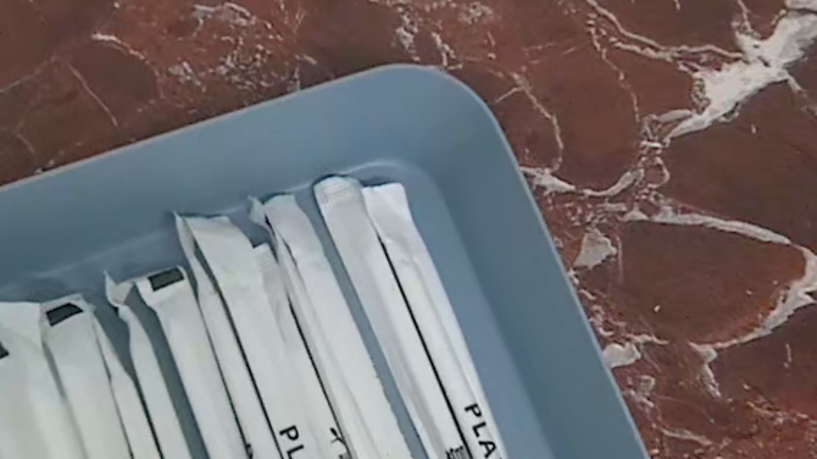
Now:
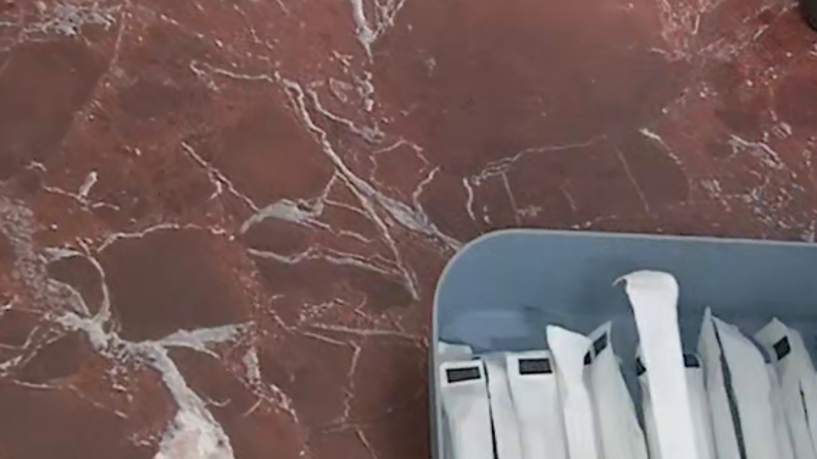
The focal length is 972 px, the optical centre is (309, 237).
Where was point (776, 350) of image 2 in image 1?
[260, 228]
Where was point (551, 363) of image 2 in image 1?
[4, 344]
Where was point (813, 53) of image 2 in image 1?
out of view
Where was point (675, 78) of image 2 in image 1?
out of view
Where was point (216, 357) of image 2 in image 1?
out of view
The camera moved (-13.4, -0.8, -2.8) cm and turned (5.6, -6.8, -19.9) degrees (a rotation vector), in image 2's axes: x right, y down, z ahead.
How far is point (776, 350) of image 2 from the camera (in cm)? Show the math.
Match in image 1: (260, 228)
Lens distortion: small
Without the rotation = (260, 228) rotated by (-5.6, 6.8, 19.9) degrees = (363, 325)
Shift in x = 363 - 776 = -413 px
Pixels from centre = 363 - 309 = 54 px
Depth = (focal length × move right - pixels from centre × move ahead) / shift = (972 × (-13.4) - 54 × (-2.8)) / (-413) = (-13024.8 - (-151.2)) / (-413) = -12873.6 / (-413) = 31.2 cm
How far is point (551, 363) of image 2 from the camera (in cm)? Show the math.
Match in image 1: (4, 344)
Lens distortion: small, but non-square pixels can throw off triangulation
Depth by eye ≈ 29.7 cm
